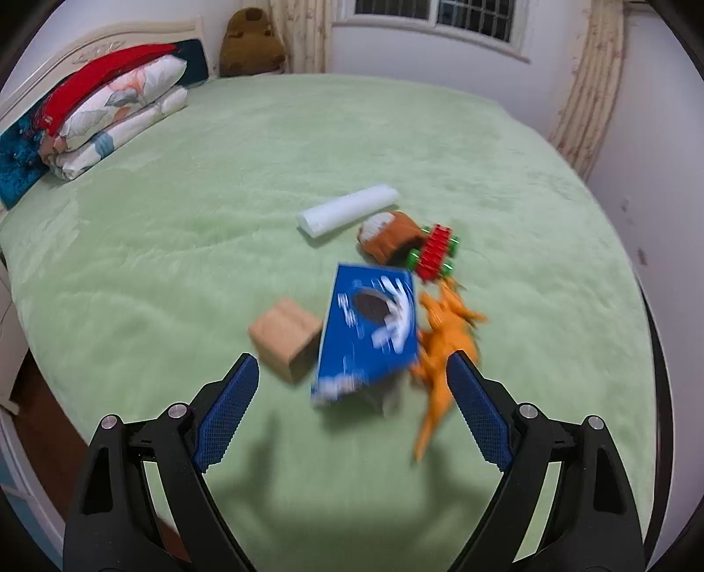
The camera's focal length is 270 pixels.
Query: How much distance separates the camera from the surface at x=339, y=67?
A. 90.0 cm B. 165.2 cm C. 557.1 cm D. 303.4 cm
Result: B.
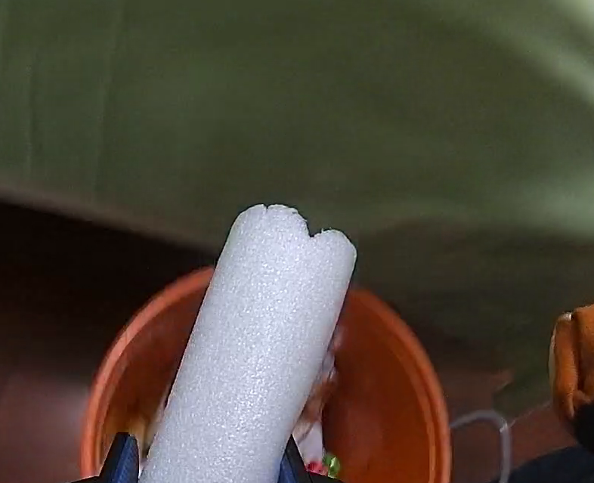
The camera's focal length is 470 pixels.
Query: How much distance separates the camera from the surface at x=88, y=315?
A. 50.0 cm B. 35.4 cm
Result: A.
